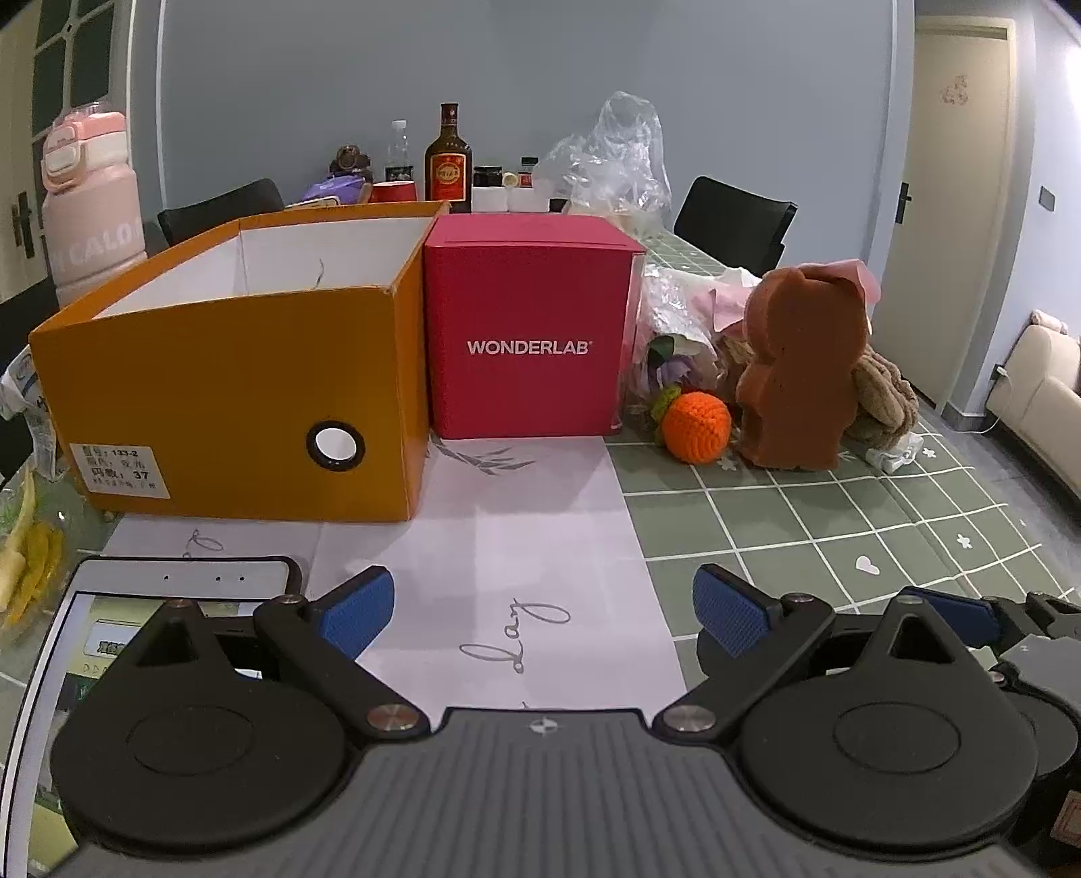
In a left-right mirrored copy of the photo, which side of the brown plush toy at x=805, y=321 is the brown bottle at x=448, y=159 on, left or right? right
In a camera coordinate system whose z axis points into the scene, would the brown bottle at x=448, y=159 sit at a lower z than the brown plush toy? no
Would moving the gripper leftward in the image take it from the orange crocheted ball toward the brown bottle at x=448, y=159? yes
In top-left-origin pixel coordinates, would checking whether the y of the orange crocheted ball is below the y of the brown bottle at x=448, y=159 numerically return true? no
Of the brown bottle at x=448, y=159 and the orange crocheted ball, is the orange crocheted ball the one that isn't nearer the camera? no
